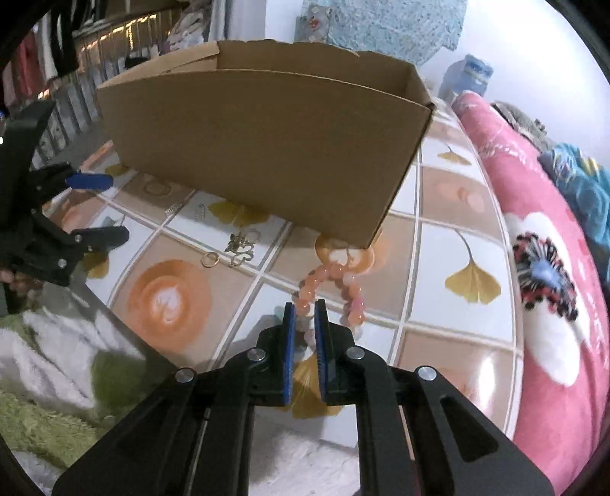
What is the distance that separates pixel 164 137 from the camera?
0.151m

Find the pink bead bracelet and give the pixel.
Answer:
(329, 287)

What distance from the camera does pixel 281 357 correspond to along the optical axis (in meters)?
0.079

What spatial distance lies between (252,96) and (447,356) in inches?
7.33

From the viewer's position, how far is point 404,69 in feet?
0.665

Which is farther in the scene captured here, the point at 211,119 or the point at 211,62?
the point at 211,62

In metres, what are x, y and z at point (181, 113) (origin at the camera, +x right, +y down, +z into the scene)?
(-0.083, -0.095, 0.124)

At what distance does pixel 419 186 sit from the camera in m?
0.215

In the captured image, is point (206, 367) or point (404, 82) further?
point (404, 82)

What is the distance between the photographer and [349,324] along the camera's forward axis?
13.7cm

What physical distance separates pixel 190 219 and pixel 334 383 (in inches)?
6.49

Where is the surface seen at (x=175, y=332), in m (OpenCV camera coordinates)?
(-0.081, 0.051, 0.128)

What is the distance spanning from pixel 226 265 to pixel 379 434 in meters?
0.139

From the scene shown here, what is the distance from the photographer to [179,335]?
127mm

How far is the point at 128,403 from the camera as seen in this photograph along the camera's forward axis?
9.8 cm

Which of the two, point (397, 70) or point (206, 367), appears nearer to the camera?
point (206, 367)

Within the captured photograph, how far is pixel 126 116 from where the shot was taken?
0.141 meters

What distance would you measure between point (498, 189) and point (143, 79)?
44.1 cm
